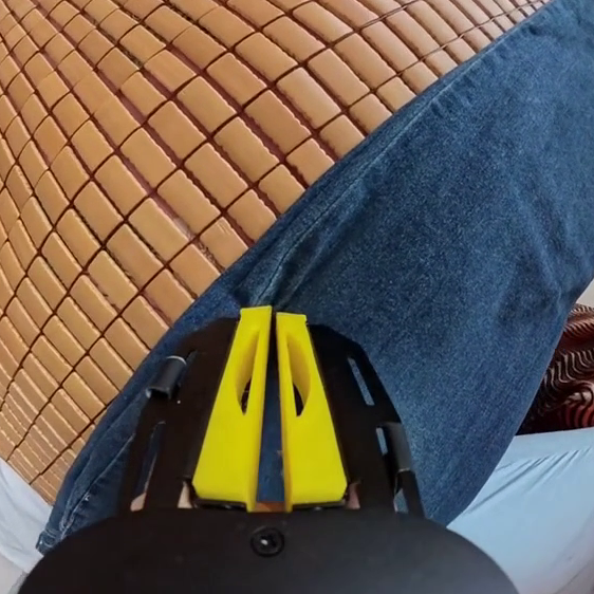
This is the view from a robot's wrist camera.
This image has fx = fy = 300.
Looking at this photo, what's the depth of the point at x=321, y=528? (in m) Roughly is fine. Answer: ~0.05 m.
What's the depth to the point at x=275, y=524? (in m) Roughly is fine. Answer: ~0.05 m.
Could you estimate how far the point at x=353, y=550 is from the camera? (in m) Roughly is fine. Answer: ~0.04 m.
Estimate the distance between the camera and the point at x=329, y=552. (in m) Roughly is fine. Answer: ~0.04 m.
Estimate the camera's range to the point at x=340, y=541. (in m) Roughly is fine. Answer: ~0.04 m.
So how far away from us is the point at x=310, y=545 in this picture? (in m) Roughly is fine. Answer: ~0.04 m.
